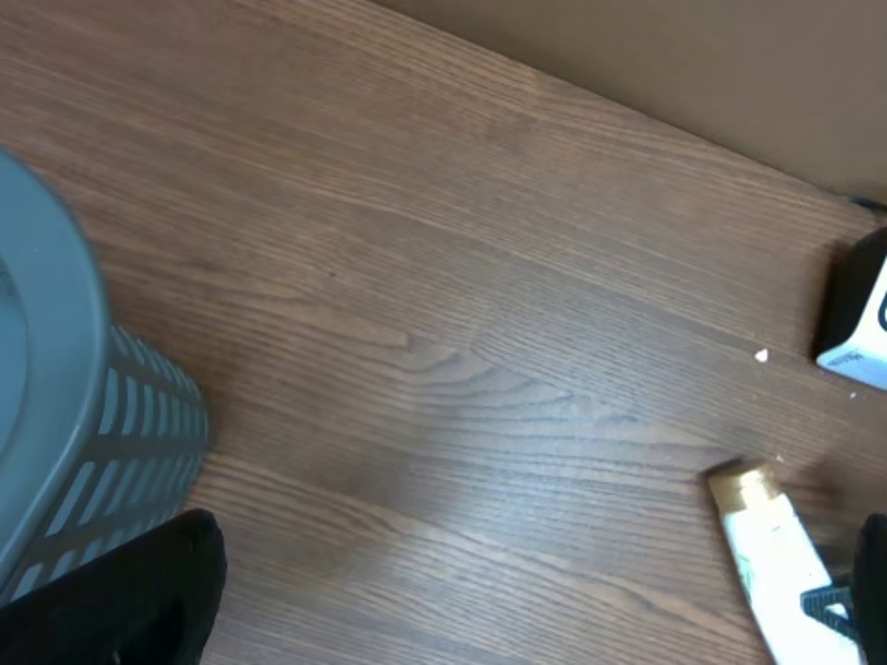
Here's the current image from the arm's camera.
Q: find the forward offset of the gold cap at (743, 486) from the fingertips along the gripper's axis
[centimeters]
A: 27.9 centimeters.
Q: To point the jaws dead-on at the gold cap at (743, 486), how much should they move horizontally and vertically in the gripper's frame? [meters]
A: 0.157 meters to the right and 0.225 meters down.
